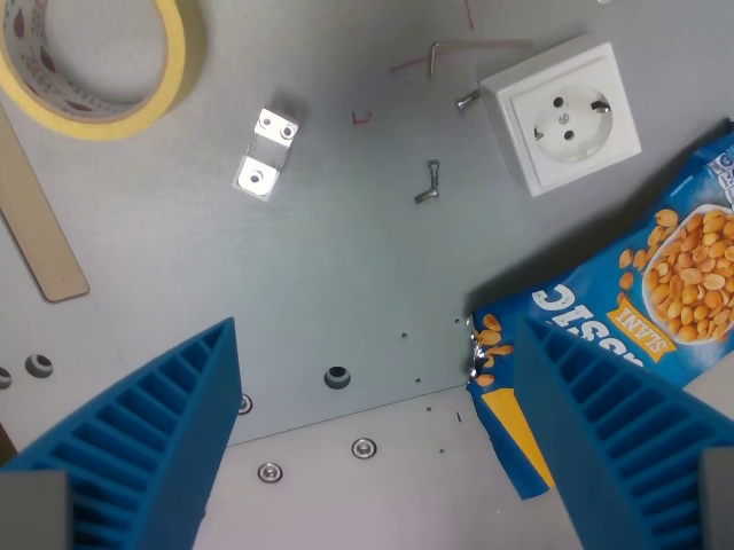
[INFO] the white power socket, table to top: 0.05 meters.
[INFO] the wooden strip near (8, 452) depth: 0.50 meters.
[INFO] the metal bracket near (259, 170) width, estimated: 0.02 meters.
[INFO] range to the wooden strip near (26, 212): 0.43 meters.
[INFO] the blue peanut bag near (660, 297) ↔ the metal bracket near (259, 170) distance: 0.25 meters.
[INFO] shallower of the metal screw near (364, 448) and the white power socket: The white power socket.
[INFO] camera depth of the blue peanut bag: 0.42 meters.
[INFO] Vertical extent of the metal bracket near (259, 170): 0.03 meters.
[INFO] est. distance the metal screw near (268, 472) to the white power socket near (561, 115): 0.32 meters.
